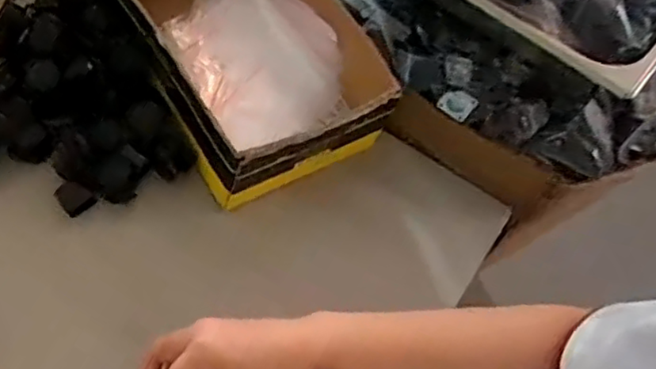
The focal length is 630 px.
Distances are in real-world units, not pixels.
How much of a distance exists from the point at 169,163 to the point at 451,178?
327mm

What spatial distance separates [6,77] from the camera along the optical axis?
25.05 inches

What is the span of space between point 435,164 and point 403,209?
0.07 m

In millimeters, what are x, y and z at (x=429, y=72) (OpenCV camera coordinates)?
(104, -126, 751)

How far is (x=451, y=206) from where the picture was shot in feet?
2.55

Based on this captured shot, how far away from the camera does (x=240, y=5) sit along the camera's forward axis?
805mm

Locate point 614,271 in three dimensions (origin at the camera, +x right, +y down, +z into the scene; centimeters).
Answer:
(41.8, 13.3, 110.5)

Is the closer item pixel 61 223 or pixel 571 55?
pixel 61 223

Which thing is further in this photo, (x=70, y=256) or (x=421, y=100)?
(x=421, y=100)

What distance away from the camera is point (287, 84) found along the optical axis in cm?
80.1

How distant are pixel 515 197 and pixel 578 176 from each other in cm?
6.7

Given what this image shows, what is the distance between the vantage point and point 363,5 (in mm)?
791

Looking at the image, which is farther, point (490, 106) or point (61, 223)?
point (490, 106)

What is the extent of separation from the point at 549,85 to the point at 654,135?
0.13 meters

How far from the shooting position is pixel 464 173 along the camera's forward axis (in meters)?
0.79

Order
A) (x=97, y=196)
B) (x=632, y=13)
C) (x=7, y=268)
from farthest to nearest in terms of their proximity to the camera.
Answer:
(x=632, y=13) > (x=97, y=196) > (x=7, y=268)

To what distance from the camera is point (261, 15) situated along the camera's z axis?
79.7 centimetres

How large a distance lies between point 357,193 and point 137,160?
10.05 inches

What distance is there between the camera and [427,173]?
777 millimetres

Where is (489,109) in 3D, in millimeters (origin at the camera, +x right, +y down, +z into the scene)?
(166, -83, 755)

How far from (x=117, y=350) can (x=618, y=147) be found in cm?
58.0

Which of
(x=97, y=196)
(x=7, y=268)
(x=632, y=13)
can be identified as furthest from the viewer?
(x=632, y=13)

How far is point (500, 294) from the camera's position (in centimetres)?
113.9
